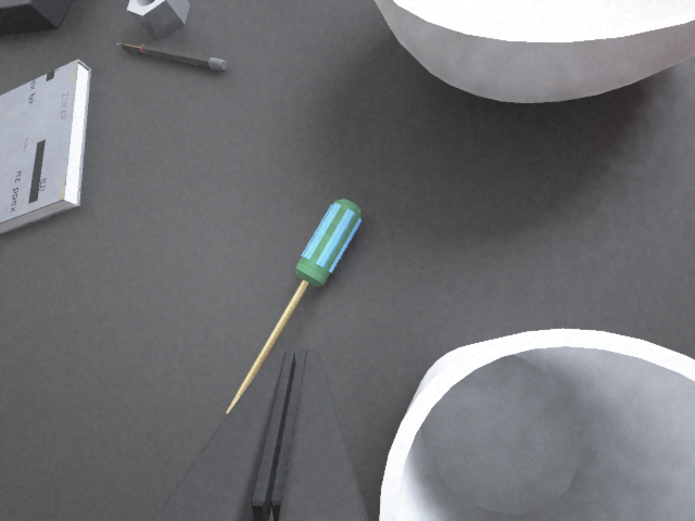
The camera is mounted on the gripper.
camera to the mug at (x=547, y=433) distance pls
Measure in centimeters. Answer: 12.7 centimeters
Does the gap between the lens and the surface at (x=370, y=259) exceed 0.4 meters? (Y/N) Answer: N
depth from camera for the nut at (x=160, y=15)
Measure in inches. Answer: 10.0 inches
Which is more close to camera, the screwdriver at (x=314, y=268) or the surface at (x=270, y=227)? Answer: the screwdriver at (x=314, y=268)
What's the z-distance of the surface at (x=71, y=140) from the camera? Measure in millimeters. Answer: 249 millimeters
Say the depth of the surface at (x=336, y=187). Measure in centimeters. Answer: 18.7 centimeters
